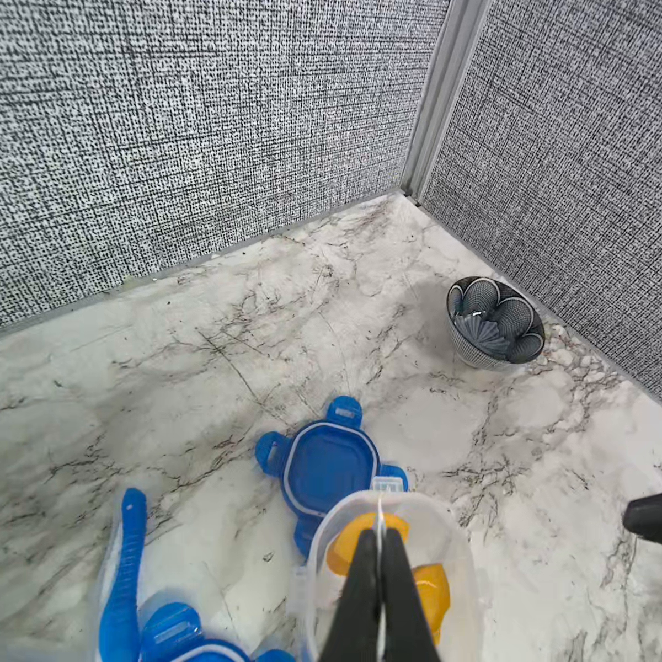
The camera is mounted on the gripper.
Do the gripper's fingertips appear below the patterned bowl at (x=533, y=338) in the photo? yes
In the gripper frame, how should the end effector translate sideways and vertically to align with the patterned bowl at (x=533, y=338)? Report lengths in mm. right by 177 mm, down by 95 mm
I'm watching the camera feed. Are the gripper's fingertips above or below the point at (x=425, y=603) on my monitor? above
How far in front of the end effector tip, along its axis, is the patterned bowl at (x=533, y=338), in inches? 11.6 in
